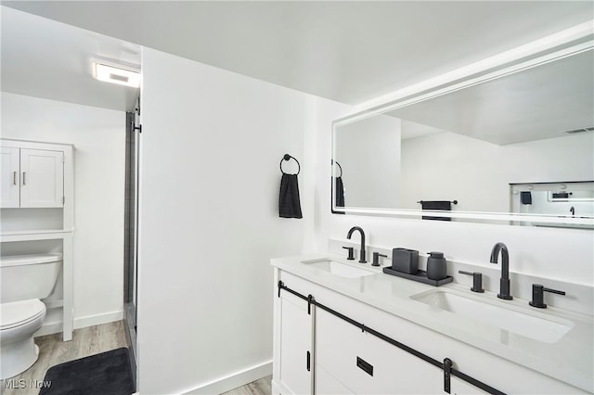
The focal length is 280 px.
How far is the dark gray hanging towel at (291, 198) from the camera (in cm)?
223.8
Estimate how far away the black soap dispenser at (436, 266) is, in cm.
138.2
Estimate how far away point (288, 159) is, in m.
2.309
